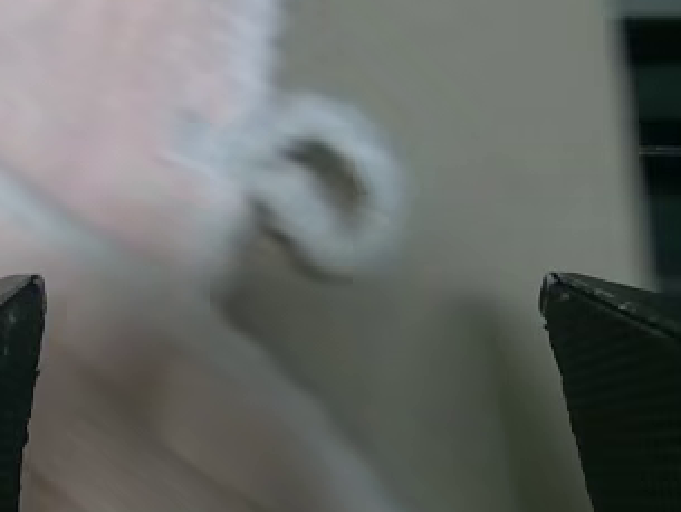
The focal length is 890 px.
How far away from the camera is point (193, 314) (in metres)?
0.119

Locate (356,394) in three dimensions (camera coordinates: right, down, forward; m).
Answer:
(0.002, 0.017, 0.113)

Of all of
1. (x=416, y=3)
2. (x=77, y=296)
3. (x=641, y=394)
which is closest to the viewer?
(x=641, y=394)

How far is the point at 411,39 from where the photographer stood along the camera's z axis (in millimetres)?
148

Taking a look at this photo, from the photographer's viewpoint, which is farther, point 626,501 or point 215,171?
point 215,171

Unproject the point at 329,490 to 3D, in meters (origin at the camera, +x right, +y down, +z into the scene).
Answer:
(-0.002, 0.028, 0.106)

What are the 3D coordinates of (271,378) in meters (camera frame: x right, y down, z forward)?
(-0.009, 0.016, 0.114)

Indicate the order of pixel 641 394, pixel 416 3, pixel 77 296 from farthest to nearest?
pixel 416 3, pixel 77 296, pixel 641 394

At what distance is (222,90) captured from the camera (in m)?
0.138

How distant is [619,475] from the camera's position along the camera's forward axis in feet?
0.302

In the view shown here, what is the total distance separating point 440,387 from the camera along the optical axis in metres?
0.114

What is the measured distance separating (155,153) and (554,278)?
6.0 centimetres

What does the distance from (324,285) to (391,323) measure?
0.011m

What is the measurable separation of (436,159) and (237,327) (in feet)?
0.130

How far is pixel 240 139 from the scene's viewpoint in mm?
131

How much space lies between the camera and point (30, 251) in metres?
0.120

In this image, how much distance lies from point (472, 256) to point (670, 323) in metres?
0.044

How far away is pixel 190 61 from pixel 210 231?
33mm

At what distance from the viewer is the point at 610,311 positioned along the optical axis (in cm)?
9.3

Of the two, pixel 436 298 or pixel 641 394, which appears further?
pixel 436 298

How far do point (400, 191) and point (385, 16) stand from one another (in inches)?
1.48

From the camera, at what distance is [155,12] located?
150 mm

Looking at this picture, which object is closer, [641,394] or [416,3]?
[641,394]
